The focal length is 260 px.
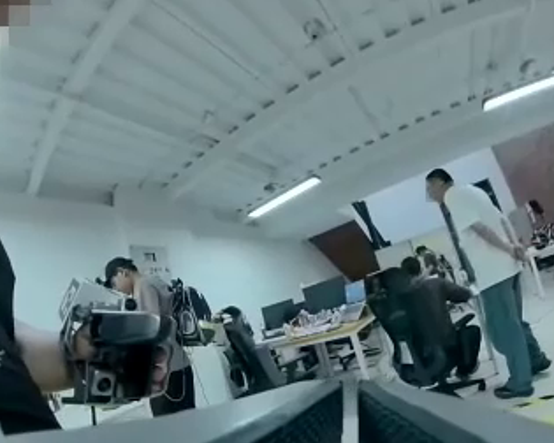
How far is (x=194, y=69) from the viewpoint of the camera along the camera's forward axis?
6.618ft

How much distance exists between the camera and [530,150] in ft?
13.88

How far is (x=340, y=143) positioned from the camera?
11.426ft

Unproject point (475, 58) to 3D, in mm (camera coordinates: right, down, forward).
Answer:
(1955, -1820, 2099)

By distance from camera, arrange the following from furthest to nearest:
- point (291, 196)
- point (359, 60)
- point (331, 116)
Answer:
point (291, 196) → point (331, 116) → point (359, 60)

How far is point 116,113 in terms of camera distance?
212.6 centimetres

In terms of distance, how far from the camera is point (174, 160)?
310.1cm

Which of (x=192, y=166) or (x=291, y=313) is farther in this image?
(x=291, y=313)

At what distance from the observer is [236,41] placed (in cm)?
184.6

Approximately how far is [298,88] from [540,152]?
17.626 feet

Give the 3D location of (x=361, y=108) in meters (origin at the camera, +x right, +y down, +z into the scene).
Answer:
(0.905, -1.316, 2.832)

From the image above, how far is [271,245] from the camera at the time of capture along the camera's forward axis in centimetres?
536.8

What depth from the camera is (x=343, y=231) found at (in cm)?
643.8

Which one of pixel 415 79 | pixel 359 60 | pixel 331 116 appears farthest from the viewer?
pixel 331 116

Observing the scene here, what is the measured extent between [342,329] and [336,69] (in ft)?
8.00

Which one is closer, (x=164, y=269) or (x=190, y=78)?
(x=190, y=78)

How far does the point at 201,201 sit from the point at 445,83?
3.71m

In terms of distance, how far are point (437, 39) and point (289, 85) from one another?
1.33m

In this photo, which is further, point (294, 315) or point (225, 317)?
point (294, 315)

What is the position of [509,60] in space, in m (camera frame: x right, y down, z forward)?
(2.443, -1.954, 2.056)

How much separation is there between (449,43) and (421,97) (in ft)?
2.73

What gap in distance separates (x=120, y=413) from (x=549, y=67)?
5.44m

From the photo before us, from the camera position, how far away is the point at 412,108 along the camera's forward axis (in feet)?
9.56
